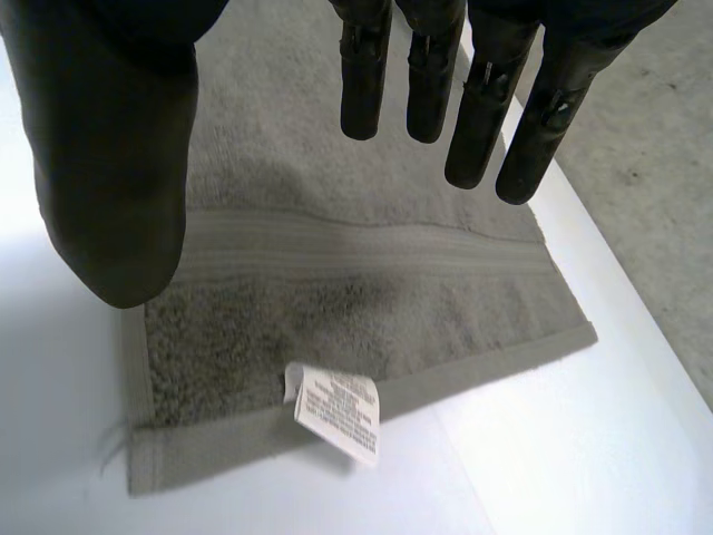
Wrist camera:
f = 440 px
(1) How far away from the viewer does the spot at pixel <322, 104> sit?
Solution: About 291 mm.
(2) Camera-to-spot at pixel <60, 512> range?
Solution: About 119 mm.
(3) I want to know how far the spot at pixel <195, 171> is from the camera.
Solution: About 201 mm.
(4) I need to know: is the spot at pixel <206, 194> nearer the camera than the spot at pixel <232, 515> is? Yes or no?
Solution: No.
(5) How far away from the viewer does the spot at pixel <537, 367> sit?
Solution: About 326 mm.
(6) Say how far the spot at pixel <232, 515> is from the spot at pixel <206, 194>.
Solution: About 131 mm.
